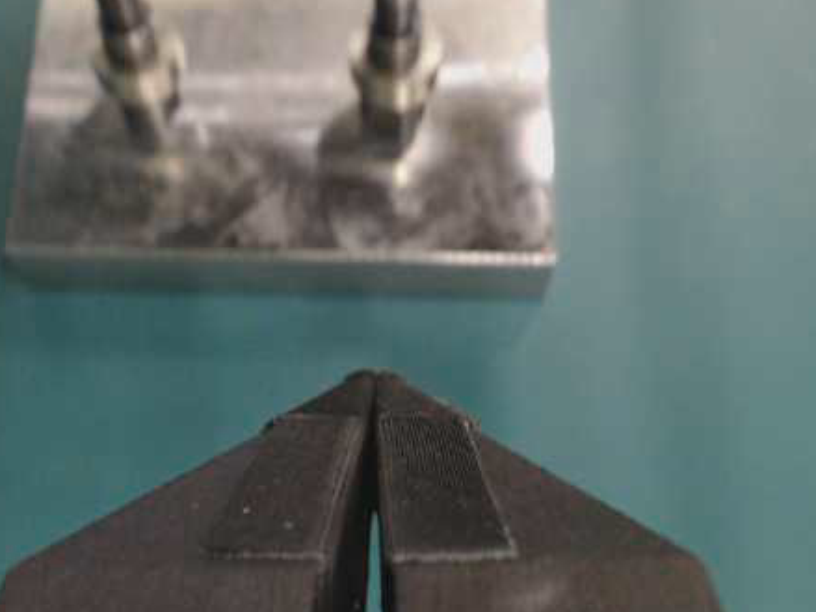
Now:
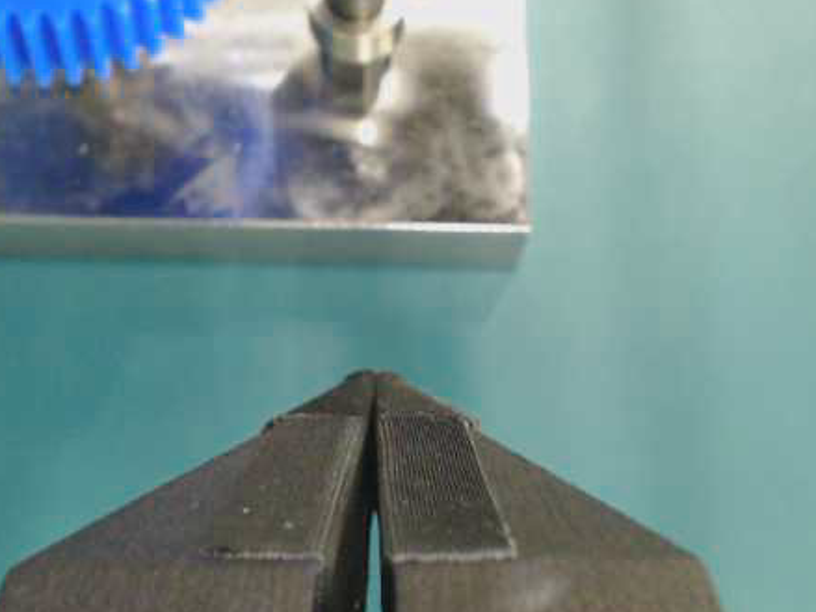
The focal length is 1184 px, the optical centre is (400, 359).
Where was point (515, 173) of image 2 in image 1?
[542, 210]
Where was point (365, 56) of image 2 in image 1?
[402, 103]
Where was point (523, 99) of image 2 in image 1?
[548, 144]
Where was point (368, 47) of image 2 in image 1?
[405, 94]
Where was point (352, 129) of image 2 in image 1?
[390, 170]
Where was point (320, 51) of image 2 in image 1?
[361, 99]
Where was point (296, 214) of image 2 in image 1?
[339, 245]
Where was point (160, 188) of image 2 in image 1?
[214, 223]
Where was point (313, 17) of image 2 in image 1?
[354, 68]
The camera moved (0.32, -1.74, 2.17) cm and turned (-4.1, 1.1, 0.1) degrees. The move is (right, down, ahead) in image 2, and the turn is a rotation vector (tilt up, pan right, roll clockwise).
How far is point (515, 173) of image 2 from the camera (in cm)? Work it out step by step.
Match in image 1: (542, 210)
Lens distortion: small
Corrected for the turn = (542, 210) rotated by (4.1, -1.1, -0.1) degrees = (520, 123)
Disparity in y = 123 - 173 = -50 px
Pixels from centre = 123 - 359 = -236 px
Depth = (focal length · move down - pixels from centre · move ahead) / disparity = (1184 · (-1.74) - (-236) · 2.17) / (-50) = (-2060.16 - (-512.12)) / (-50) = -1548.04 / (-50) = 31.0 cm
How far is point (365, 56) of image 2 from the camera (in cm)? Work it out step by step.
Match in image 1: (402, 103)
Lens distortion: small
Corrected for the turn = (402, 103) rotated by (4.1, -1.1, -0.1) degrees = (379, 13)
Disparity in y = 13 - 56 = -43 px
Pixels from centre = 13 - 359 = -346 px
Depth = (focal length · move down - pixels from centre · move ahead) / disparity = (1184 · (-1.74) - (-346) · 2.17) / (-43) = (-2060.16 - (-750.82)) / (-43) = -1309.34 / (-43) = 30.4 cm
